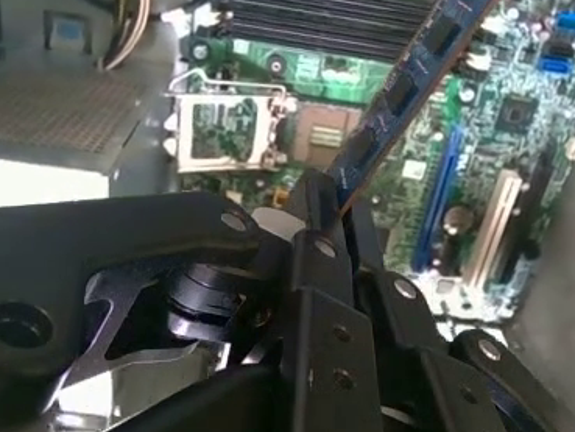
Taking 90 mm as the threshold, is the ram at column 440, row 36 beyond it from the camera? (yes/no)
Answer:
Yes
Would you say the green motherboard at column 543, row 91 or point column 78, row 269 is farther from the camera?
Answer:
The green motherboard at column 543, row 91
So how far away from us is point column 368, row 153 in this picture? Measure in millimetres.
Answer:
146 mm
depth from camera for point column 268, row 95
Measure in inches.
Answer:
14.1 in
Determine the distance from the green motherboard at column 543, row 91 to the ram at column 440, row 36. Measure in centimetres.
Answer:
25.3 cm
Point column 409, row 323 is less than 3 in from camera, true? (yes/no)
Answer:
No
